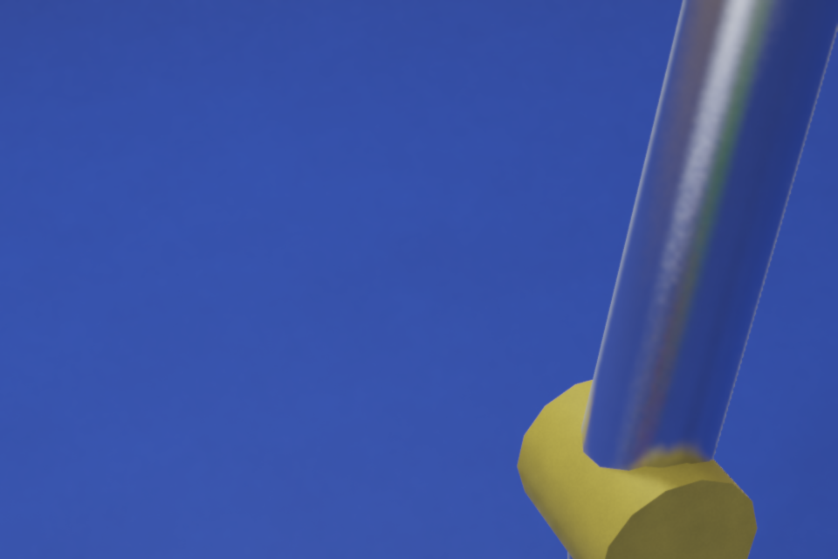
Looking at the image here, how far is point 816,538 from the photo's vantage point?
66.4 cm

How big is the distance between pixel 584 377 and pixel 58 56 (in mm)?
607

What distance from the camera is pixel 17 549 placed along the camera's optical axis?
68.8 cm

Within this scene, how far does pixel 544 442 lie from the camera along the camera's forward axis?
1.639 feet

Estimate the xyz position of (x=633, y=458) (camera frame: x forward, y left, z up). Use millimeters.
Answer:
(467, -68, -56)

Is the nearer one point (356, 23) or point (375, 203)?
point (375, 203)

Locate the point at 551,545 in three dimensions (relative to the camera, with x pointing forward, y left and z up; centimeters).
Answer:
(67.0, -6.0, -12.1)

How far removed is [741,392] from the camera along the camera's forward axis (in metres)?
0.759

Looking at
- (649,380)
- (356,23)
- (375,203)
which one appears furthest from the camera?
(356,23)

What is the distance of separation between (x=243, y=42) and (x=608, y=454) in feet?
2.595

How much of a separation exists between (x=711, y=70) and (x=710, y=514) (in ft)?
0.476

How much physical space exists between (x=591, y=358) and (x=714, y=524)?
1.057 feet

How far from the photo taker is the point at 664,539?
0.467 metres

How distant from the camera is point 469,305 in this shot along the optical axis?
844 millimetres

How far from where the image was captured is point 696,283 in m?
0.437

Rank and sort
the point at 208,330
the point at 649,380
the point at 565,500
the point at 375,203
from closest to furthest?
the point at 649,380 → the point at 565,500 → the point at 208,330 → the point at 375,203

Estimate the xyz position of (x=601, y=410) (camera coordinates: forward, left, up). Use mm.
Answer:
(472, -58, -42)

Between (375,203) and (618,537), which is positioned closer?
(618,537)

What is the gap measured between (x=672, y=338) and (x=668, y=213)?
0.039 meters

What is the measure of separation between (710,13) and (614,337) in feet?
0.355

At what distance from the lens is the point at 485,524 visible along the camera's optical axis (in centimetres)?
68.5

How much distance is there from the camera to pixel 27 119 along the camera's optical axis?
3.587 ft
